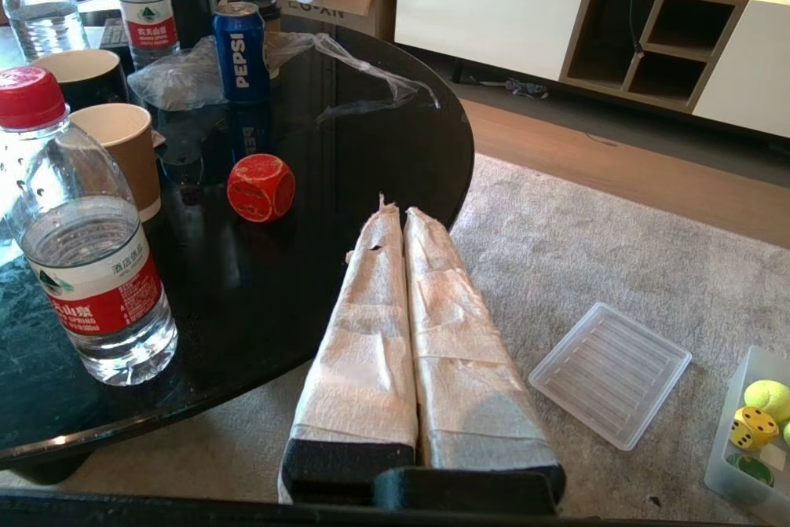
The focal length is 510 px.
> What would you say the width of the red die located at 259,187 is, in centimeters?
Approximately 6.5 cm.
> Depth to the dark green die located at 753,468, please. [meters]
0.743 m or so.
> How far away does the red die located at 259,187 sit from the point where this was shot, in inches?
Close to 18.0 in.
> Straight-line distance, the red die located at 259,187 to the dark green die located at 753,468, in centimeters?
That's roughly 82.4 cm.
